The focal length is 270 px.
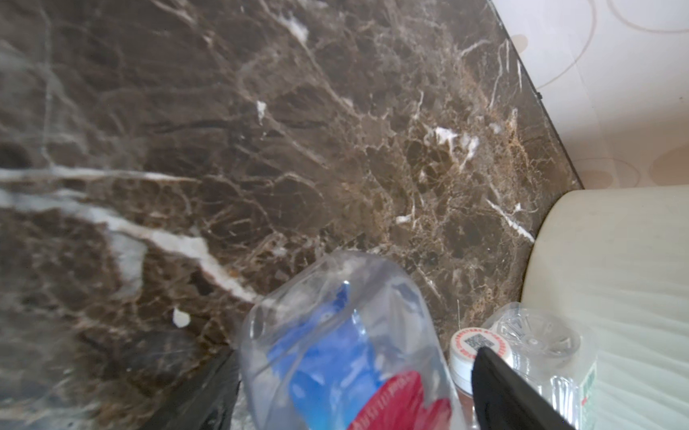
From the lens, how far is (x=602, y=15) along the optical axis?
189 mm

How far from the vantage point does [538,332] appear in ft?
0.554

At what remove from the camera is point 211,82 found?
9.1cm

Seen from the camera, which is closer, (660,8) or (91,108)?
(91,108)

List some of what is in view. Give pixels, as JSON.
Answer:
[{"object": "clear Fiji bottle", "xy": [338, 337]}]

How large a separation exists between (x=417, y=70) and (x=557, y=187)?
205mm

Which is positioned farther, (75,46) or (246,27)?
(246,27)

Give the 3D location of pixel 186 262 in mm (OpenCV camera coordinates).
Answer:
(-52, 15, 91)

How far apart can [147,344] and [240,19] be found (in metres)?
0.104

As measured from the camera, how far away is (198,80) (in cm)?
8.9

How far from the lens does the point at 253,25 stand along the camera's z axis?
9.6 centimetres

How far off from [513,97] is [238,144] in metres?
0.201

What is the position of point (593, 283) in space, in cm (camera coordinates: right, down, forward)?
(17.9, 4.6, 18.8)

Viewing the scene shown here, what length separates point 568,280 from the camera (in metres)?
0.200

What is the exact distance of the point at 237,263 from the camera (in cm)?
10.0

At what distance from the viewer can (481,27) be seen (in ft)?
0.552

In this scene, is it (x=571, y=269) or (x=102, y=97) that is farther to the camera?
(x=571, y=269)

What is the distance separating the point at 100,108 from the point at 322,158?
2.75 inches
